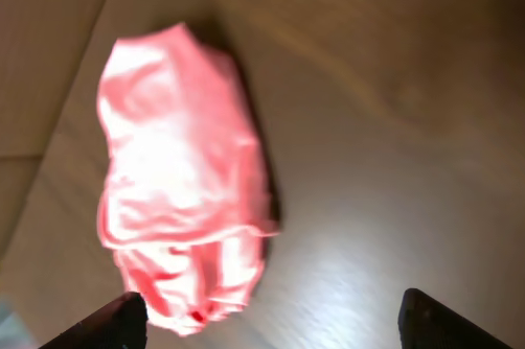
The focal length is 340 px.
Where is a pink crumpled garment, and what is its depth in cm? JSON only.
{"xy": [184, 166], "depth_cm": 22.6}
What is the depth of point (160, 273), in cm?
24.9
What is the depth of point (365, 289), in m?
0.23
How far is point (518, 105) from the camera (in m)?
0.18
